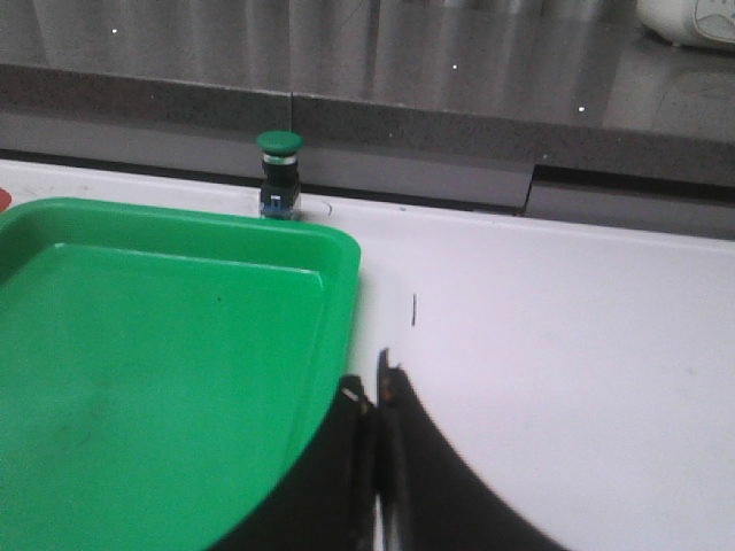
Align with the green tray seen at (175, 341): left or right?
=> From what I can see, left.
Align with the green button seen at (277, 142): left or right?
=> From what I can see, left.
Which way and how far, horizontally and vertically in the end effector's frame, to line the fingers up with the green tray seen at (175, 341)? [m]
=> Move 0.122 metres left and 0.099 metres down.
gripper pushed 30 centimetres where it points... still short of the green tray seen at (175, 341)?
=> No
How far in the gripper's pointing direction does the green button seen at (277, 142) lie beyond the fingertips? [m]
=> Roughly 0.360 metres ahead of the tips.
